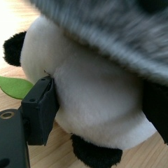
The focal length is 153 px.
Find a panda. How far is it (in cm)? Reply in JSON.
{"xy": [89, 105], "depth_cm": 8.7}
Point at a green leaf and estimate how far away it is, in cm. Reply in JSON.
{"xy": [15, 85], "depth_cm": 16.8}
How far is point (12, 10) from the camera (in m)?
0.254
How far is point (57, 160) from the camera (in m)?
0.135
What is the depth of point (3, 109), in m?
0.148
